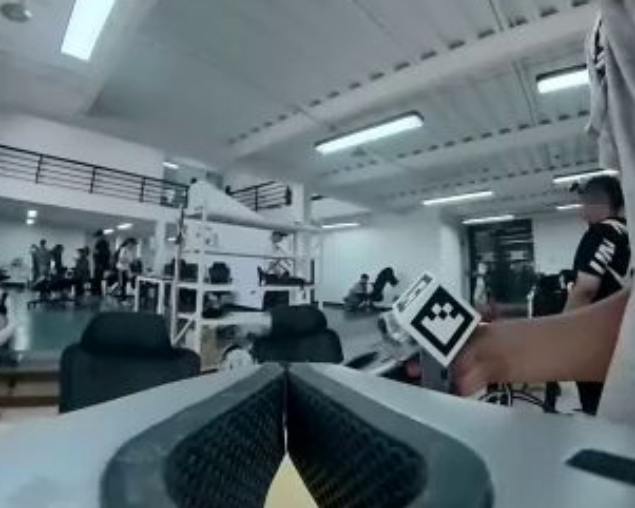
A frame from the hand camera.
Distance of the spot at pixel (131, 199) from camera < 4 m?
A. Yes
B. No
B
Find the distance between the spot at pixel (30, 22) and the camera.
A. 1.36 m
B. 0.85 m
A
The spot at pixel (3, 355) or the spot at pixel (403, 334): which one is farther away from the camera?
A. the spot at pixel (3, 355)
B. the spot at pixel (403, 334)
A
What distance separates the spot at pixel (475, 275) from the camera?
A. 9.61 m
B. 5.25 m
C. 2.86 m
B
Is the spot at pixel (121, 79) at less than 5 m from the camera?
A. No
B. Yes
B
Give me the range from the camera to the spot at pixel (389, 32).
A. 1.92 m
B. 0.37 m
C. 0.65 m
D. 1.11 m
A
What's the as-the-crow-flies distance from the spot at pixel (131, 199) to the spot at pixel (121, 79)?
A. 5.55 m
B. 9.82 m
C. 3.14 m
D. 17.39 m
C
